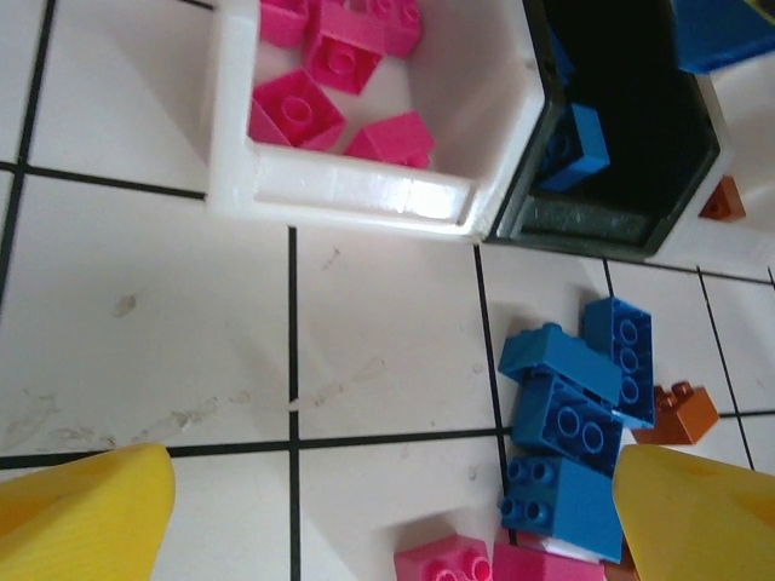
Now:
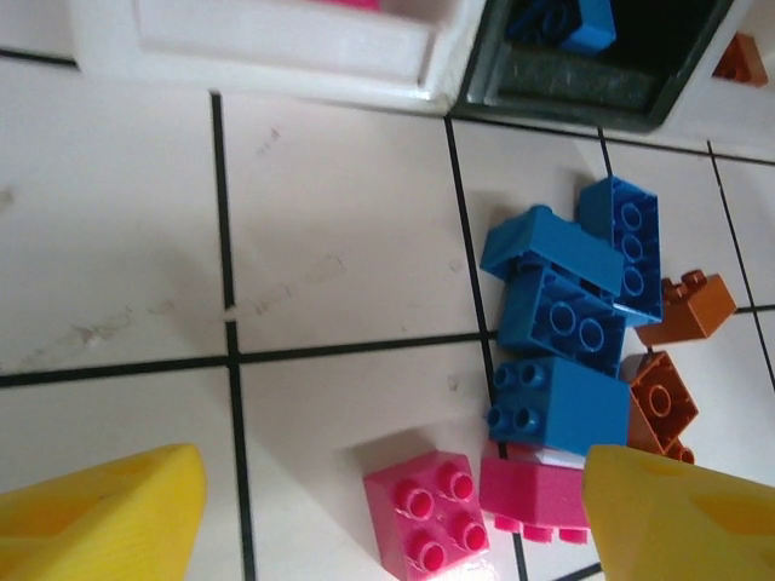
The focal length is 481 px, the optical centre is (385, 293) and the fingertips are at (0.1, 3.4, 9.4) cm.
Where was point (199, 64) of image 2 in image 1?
[292, 210]
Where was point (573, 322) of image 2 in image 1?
[577, 425]
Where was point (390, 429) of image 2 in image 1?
[418, 512]
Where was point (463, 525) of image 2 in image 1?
out of view
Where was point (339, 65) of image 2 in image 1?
[398, 211]
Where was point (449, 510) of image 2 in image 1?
out of view
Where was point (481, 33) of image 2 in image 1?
[511, 188]
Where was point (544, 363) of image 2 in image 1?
[552, 462]
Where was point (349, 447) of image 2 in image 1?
[384, 527]
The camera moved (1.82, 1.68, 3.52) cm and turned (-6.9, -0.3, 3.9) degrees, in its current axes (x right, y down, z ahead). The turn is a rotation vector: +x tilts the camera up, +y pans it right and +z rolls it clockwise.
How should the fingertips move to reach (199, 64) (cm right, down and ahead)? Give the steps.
In image 1: (292, 210)
Lens distortion: small
With the camera's turn undone = (292, 210) rotated by (6.9, 0.3, -3.9) degrees = (284, 156)
Parallax in y = 156 - 64 = 92 px
Pixels from centre = 156 - 293 = -137 px
Depth = (focal length * move down - pixels from centre * move ahead) / parallax = (481 * 1.68 - (-137) * 3.52) / 92 = (808.08 - (-482.24)) / 92 = 1290.32 / 92 = 14.0 cm
Right of the camera = (x - centre x) * depth / focal length = (199 - 385) * 14.0 / 481 = -5.4 cm
Down from the camera = (y - centre y) * depth / focal length = (64 - 293) * 14.0 / 481 = -6.7 cm
Offset = (right, down, depth) - fingertips = (-5.4, -6.7, 14.0) - (0.1, 3.4, 9.4) = (-5.5, -10.1, 4.6) cm
Is that point where the fingertips would close? no
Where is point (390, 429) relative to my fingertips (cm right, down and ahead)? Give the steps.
In image 1: (418, 512)
Lens distortion: small
With the camera's turn undone = (418, 512) rotated by (6.9, 0.3, -3.9) degrees = (431, 443)
Parallax in x = 431 - 390 = 41 px
Pixels from centre = 431 - 385 = 46 px
Depth = (focal length * move right - pixels from centre * move ahead) / parallax = (481 * 1.82 - 46 * 3.52) / 41 = (875.42 - 161.92) / 41 = 713.5 / 41 = 17.4 cm
Right of the camera = (x - centre x) * depth / focal length = (390 - 385) * 17.4 / 481 = 0.2 cm
Down from the camera = (y - centre y) * depth / focal length = (429 - 293) * 17.4 / 481 = 4.9 cm
Offset = (right, down, depth) - fingertips = (0.2, 4.9, 17.4) - (0.1, 3.4, 9.4) = (0.1, 1.5, 8.0) cm
Is that point where the fingertips would close? no
